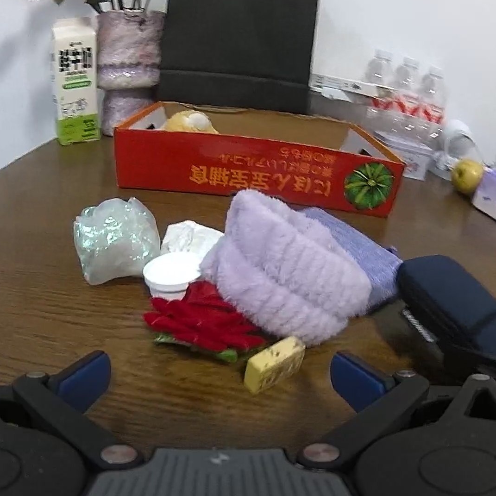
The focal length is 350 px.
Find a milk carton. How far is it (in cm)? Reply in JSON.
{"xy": [74, 35], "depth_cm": 44.4}
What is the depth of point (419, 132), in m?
0.578
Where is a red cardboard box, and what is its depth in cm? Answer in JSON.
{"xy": [314, 161], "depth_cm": 34.6}
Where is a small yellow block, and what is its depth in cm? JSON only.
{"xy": [278, 361], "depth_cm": 16.5}
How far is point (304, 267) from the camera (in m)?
0.165
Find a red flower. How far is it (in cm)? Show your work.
Location: (200, 320)
Edge pixels: (197, 346), (218, 294)
Span in pixels = √((218 − 197)² + (346 − 294)²) = 56 px
True span ≈ 2.8 cm
Distance = focal length × true span / span in pixels = 350 × 2.8 / 56 = 17.5 cm
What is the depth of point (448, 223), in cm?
39.6
